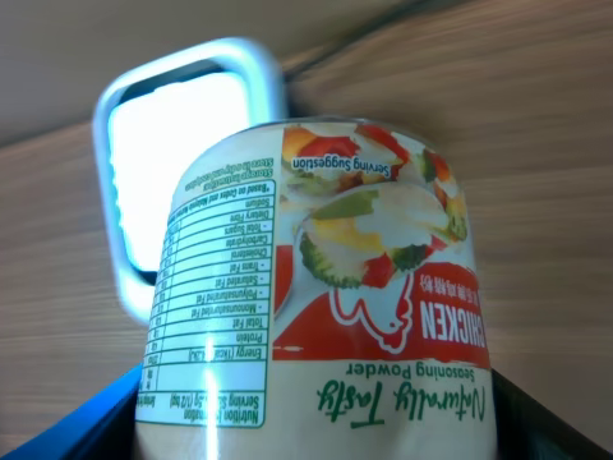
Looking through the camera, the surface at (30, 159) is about 373 millimetres away.
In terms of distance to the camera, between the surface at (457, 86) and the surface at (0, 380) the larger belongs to the surface at (0, 380).
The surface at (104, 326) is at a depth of 280 millimetres.
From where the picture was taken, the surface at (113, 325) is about 276 millimetres away.
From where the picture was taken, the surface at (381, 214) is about 71 millimetres away.
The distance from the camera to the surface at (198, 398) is 64 millimetres.
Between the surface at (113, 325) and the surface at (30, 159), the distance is 198 millimetres.
